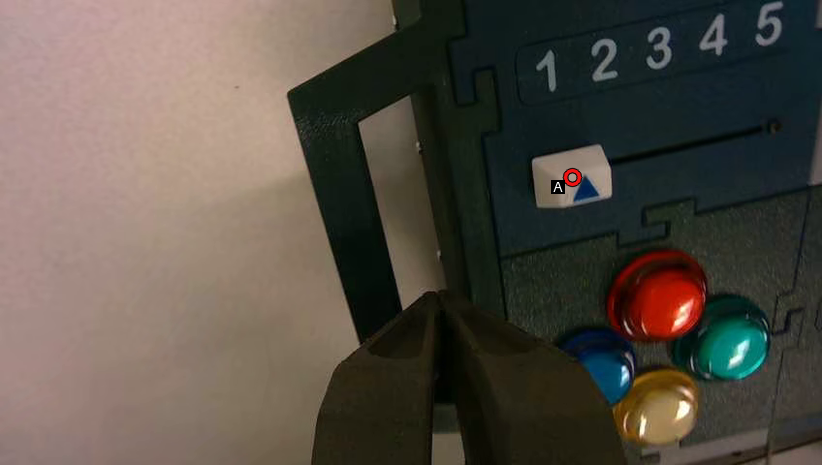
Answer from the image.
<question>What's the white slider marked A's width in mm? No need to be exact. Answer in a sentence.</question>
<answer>That'd be about 20 mm.</answer>
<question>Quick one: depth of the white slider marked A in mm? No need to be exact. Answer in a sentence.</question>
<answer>The white slider marked A sits about 107 mm away.</answer>
